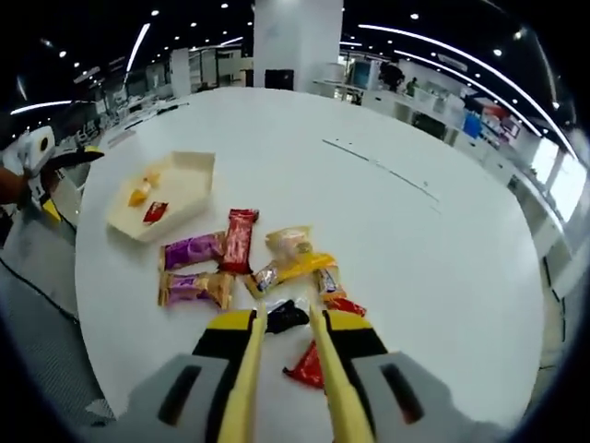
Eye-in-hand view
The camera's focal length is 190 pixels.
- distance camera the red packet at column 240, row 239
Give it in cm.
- About 20.5 centimetres
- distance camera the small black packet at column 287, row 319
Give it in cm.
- About 15.3 centimetres
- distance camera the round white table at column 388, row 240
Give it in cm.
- About 22.6 centimetres
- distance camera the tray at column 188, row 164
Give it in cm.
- About 31.7 centimetres
